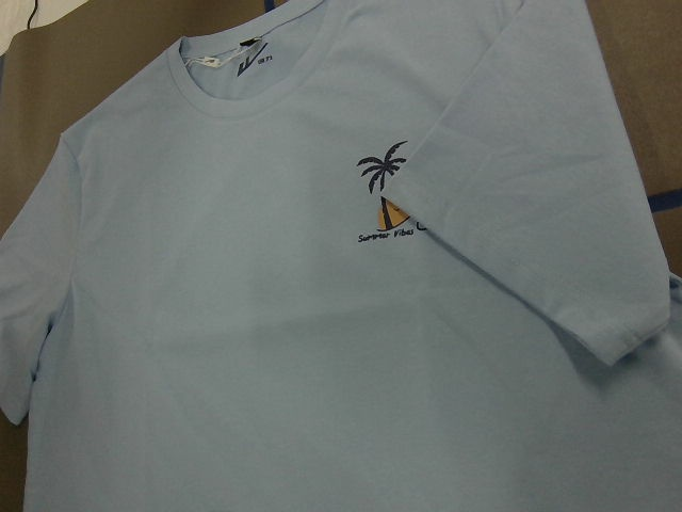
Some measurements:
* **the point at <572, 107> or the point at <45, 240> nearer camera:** point at <572, 107>
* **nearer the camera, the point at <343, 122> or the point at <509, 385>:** point at <509, 385>
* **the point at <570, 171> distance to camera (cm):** 28.7
